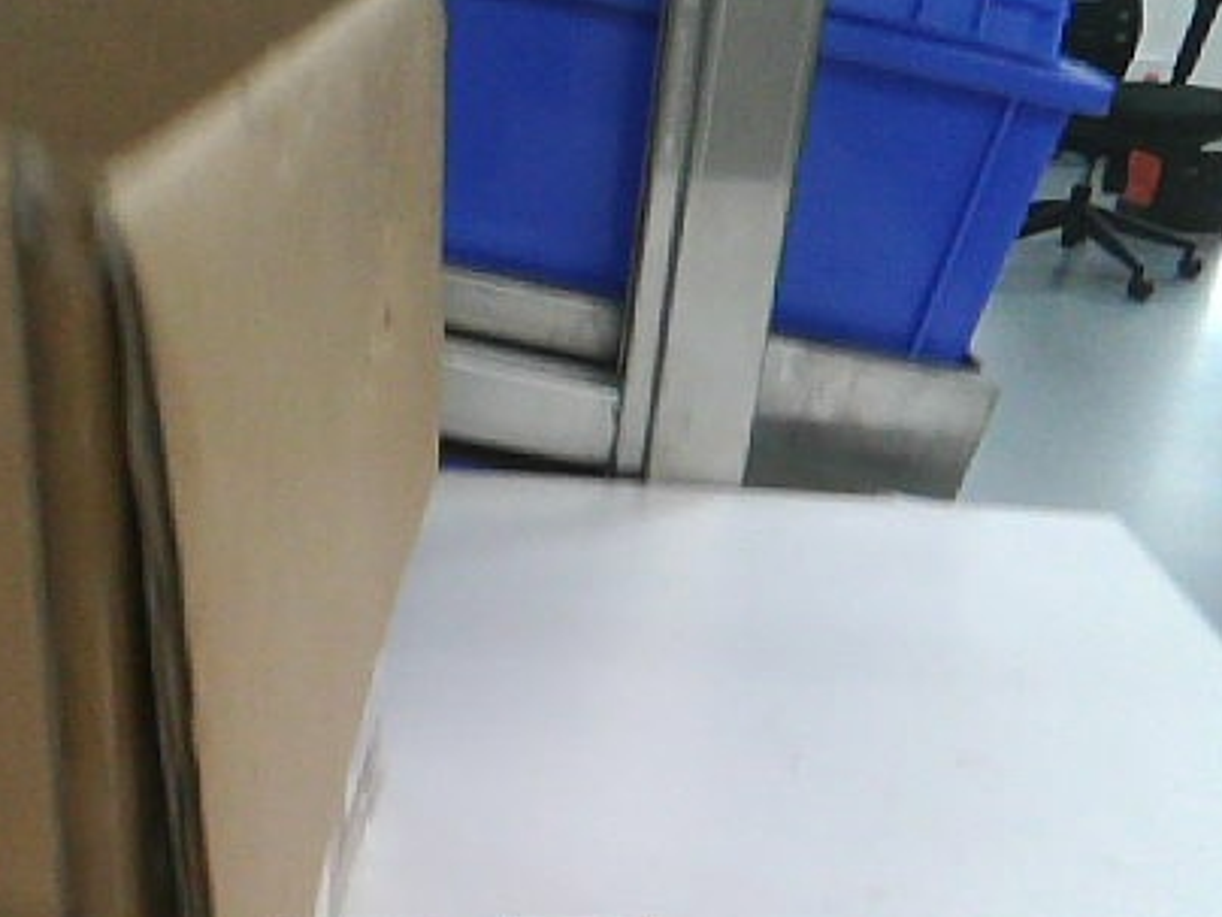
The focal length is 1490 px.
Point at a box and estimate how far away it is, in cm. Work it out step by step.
Position in the image: (936, 134)
Opposite edges: (908, 353), (969, 50)
Size in the image = √((969 - 908)² + (353 - 50)²) = 309 px
Real size ≈ 15.1 cm
Depth = focal length × real size / size in the image = 1490 × 15.1 / 309 = 72.8 cm
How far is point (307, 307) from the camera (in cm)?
22.8
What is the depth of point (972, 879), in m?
0.478
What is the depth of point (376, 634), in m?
0.340
